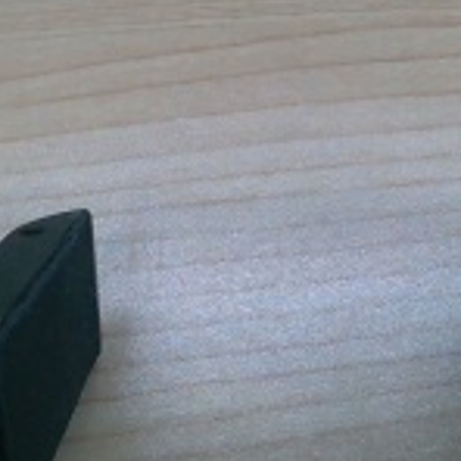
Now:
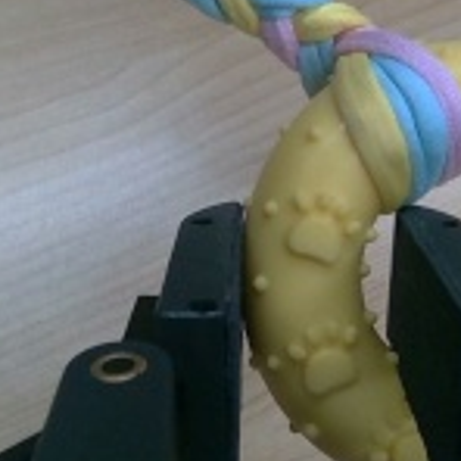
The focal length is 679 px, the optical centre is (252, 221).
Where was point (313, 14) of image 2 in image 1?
moved
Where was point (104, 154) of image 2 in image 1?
out of view
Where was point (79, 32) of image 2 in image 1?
out of view
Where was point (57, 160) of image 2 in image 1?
out of view
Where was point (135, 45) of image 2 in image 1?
out of view
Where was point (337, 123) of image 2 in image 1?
out of view
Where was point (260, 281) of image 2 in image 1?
out of view
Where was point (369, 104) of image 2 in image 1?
out of view
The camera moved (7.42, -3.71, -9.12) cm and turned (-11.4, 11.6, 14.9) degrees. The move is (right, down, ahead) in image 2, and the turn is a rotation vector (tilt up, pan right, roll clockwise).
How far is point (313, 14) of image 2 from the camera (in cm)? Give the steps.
In image 1: it moved, so can't triangulate
Depth by eye ≈ 9.3 cm
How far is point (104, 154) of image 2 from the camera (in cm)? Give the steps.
In image 1: out of view, so can't triangulate
Depth by eye ≈ 22.1 cm
